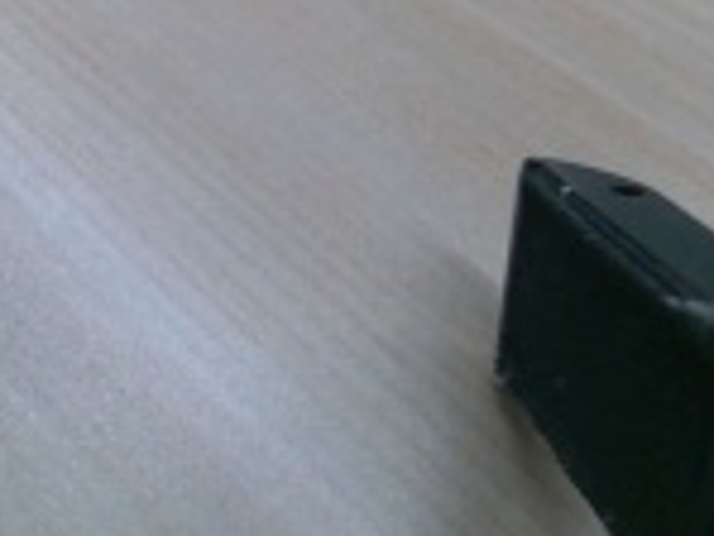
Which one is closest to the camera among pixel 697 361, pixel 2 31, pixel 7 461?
pixel 697 361

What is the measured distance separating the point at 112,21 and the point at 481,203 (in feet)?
0.159

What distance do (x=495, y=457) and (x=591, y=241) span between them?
3.1 cm

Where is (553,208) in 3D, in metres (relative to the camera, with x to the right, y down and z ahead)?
(0.015, -0.005, 0.090)

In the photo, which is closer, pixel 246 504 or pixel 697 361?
pixel 697 361

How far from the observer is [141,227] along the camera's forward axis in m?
0.111

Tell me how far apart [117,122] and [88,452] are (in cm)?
3.9

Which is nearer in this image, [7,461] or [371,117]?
[7,461]

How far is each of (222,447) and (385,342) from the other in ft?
0.067

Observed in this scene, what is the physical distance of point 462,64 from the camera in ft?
0.425

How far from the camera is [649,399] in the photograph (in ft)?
0.264

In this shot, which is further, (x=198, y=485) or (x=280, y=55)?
(x=280, y=55)

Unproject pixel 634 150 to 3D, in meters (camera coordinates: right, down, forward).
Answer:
(0.031, -0.014, 0.129)

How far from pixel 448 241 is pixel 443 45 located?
0.089 feet

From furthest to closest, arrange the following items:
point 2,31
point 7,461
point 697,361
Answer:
1. point 2,31
2. point 7,461
3. point 697,361

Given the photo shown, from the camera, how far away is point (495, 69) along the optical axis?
0.428 ft

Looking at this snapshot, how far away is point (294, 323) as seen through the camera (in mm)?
110

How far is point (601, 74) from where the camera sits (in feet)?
0.436

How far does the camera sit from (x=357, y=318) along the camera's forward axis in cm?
11.2

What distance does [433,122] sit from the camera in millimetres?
125

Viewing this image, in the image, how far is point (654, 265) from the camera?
81 mm

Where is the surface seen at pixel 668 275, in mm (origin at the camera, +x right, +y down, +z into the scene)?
(21, 0, 80)

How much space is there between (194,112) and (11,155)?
0.071ft
